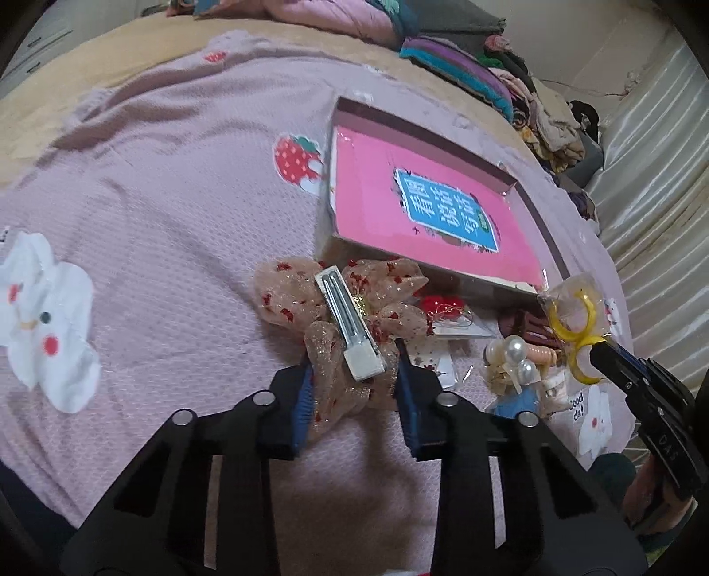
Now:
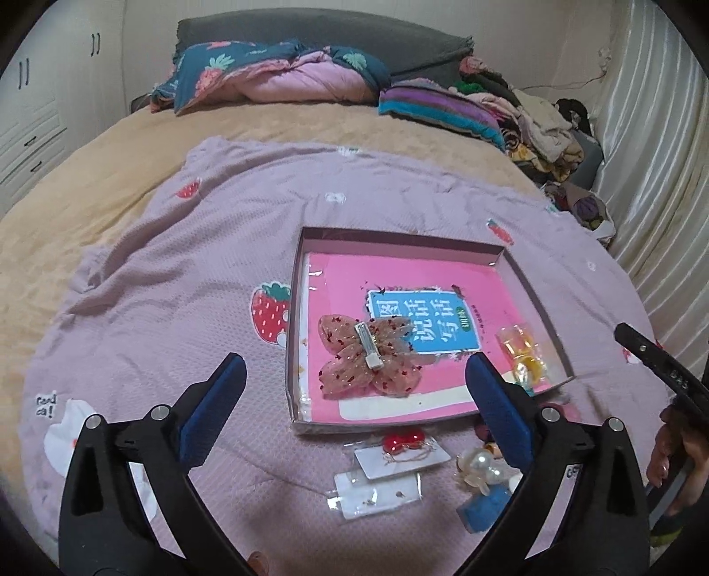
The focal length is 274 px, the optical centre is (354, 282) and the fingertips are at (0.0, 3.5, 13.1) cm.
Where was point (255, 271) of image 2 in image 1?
[281, 123]
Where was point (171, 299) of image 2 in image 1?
[179, 134]
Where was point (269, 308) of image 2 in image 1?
[295, 153]
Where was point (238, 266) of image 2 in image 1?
[263, 115]
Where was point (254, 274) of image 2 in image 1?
[280, 124]
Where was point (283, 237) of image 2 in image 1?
[312, 106]
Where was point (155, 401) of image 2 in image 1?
[136, 225]
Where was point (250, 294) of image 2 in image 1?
[275, 137]
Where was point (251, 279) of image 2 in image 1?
[278, 126]
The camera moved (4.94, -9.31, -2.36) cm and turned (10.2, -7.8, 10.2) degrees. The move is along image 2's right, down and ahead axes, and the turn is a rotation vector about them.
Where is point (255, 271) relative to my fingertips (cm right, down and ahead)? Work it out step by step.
Same point in image 1: (281, 123)
Lens distortion: too large to triangulate
Depth by eye ≈ 29.6 cm
Right of the camera ≈ -11.3 cm
Down from the camera ≈ -1.2 cm
Offset = (right, down, depth) − fingertips = (-11.3, -1.2, 29.6) − (0.0, 3.5, 13.1) = (-11.3, -4.7, 16.5) cm
Would the fingertips close on that exact spot? no
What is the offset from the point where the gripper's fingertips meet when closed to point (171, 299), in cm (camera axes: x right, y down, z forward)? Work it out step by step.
Same point in image 1: (179, 134)
Lens distortion: too large to triangulate
Depth by eye ≈ 25.6 cm
Right of the camera ≈ -20.5 cm
Down from the camera ≈ 1.9 cm
Offset = (right, down, depth) − fingertips = (-20.5, 1.9, 25.6) − (0.0, 3.5, 13.1) = (-20.5, -1.6, 12.5) cm
Would the fingertips close on that exact spot? no
